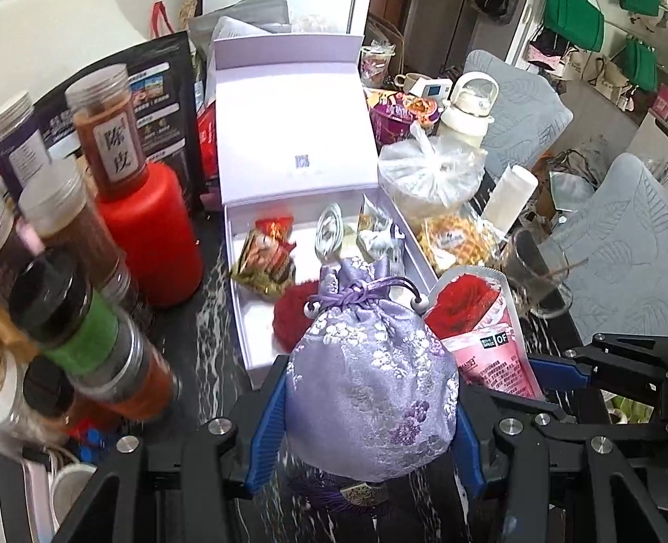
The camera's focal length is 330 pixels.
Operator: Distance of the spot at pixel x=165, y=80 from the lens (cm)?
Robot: The spot at pixel x=165, y=80 has a depth from the camera of 29.0 cm.
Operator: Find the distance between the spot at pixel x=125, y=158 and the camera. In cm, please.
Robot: In this image, the depth of the spot at pixel x=125, y=158 is roughly 23.6 cm.
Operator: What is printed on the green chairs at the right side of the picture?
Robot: The chairs at the right are grey rather than green, and they bear a leaf-like pattern.
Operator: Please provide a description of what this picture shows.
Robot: Black robotic grippers with blue pads hold a purple floral drawstring pouch in front of an open box of small items, on a cluttered dark marbled table with seasoning jars, snacks and other household goods, and grey patterned chairs nearby.
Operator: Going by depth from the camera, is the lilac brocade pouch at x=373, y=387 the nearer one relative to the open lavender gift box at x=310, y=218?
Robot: yes
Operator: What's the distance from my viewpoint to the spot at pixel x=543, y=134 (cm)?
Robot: From where the picture was taken, the spot at pixel x=543, y=134 is about 56.1 cm away.
